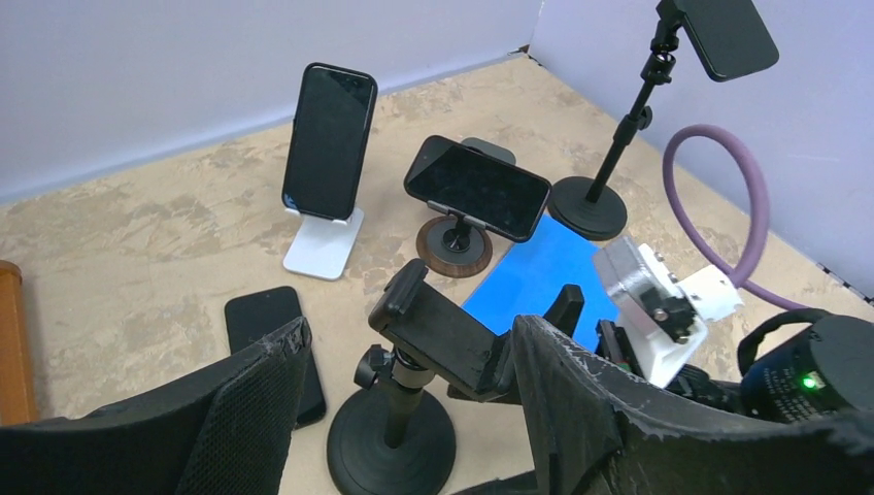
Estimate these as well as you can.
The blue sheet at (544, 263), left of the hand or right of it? Going by the photo, right.
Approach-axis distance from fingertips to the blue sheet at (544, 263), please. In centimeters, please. 26.9cm.
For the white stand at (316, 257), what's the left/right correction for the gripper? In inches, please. It comes to 5.3in to the left.
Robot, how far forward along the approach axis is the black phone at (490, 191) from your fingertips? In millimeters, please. It's 284mm.
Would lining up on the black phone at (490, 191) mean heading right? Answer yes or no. Yes
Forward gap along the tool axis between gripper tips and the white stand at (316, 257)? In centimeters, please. Approx. 24.9cm.
